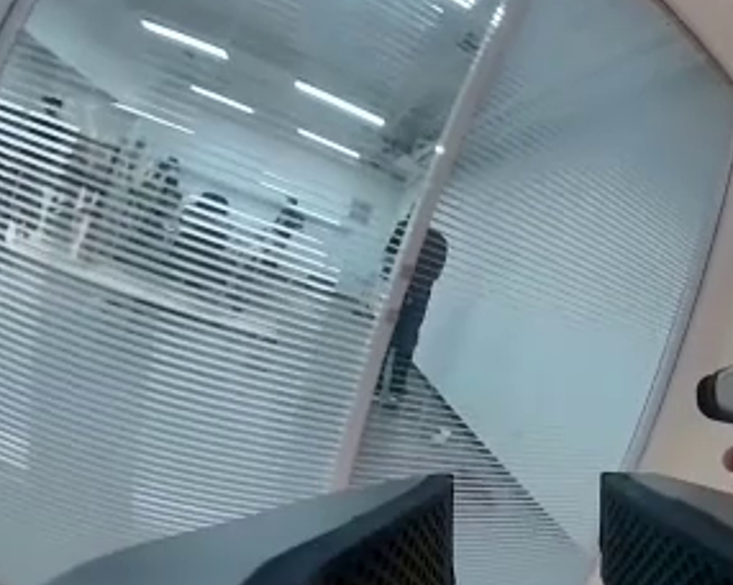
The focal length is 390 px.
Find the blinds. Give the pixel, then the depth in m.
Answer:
(165,324), 0.849 m

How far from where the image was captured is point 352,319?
0.91 m

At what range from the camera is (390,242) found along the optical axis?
2.949 feet

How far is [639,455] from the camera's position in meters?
1.15

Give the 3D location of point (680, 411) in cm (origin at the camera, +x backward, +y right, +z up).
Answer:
(-114.9, 119.8, -50.4)

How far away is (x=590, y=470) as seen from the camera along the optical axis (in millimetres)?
1129

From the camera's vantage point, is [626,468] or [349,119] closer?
[349,119]

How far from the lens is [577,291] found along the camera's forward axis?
100.9cm

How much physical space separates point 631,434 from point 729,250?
873mm

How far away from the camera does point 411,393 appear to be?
0.97m

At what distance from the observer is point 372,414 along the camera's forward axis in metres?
0.96

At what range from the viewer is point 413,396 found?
3.186 ft

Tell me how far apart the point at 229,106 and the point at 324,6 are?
30.0 centimetres

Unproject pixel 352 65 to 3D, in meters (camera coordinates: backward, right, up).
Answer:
(-0.823, -0.058, 0.497)

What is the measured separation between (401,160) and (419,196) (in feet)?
0.30

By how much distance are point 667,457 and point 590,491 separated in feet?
1.36
